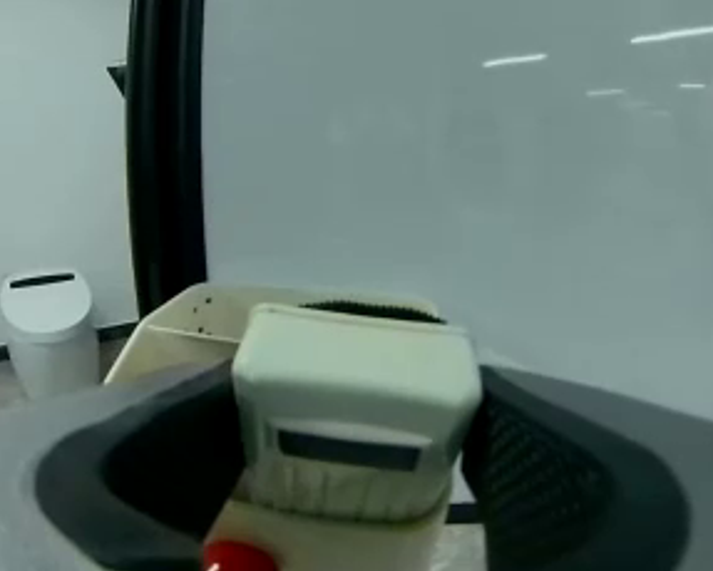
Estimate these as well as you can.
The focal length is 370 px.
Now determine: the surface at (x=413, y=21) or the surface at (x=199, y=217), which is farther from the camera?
the surface at (x=199, y=217)

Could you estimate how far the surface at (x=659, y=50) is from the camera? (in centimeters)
12.5 cm

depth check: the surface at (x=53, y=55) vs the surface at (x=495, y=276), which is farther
the surface at (x=53, y=55)

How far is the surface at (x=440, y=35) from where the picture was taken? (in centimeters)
13.5 cm

